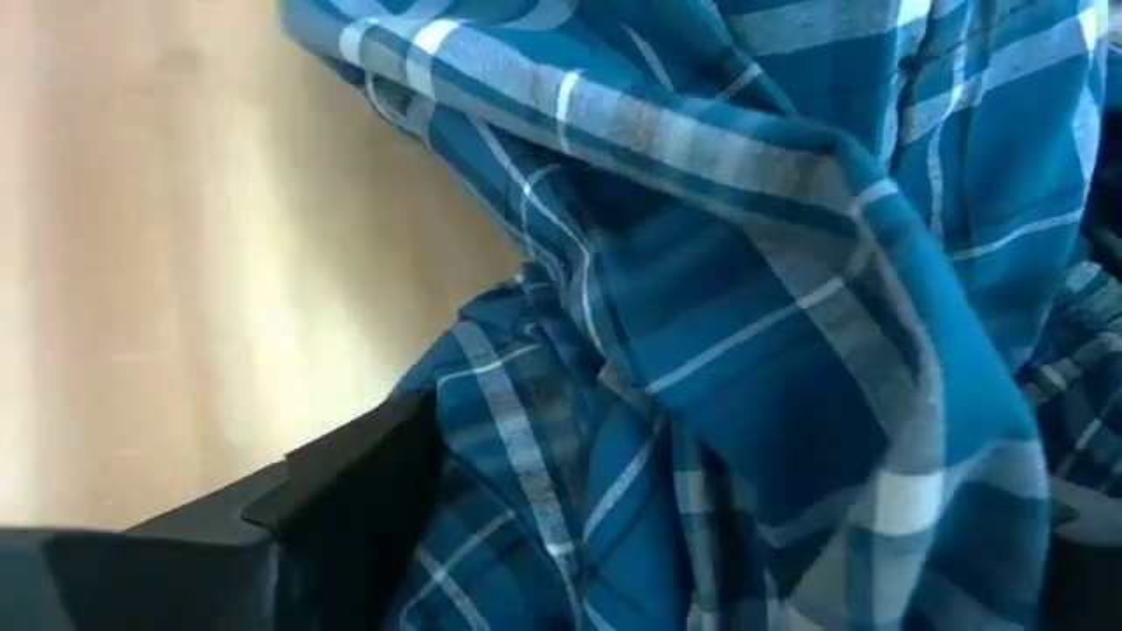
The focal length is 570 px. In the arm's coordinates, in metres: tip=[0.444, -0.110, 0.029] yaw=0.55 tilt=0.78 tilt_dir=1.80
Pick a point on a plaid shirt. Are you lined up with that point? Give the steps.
Plaid shirt: pixel (777, 174)
Going straight down, the gripper lands at: (626, 415)
Gap right in the image: about -0.002 m
Gap up in the image: about 0.019 m
Image right, in the arm's axes = (cos(yaw), sin(yaw)) = (cos(0.55), sin(0.55)) = (0.853, 0.523)
Image up, in the arm's axes = (-sin(yaw), cos(yaw)) = (-0.523, 0.853)
Move = gap right * image right + gap up * image up = -0.002 * (0.853, 0.523) + 0.019 * (-0.523, 0.853) = (-0.012, 0.015) m
Target = tip + move = (0.444, -0.110) + (-0.012, 0.015) = (0.432, -0.095) m
Distance to move = sqrt((-0.012)^2 + 0.015^2) = 0.019 m
Lined up (within 0.02 m)? 0.019 < 0.02, so yes
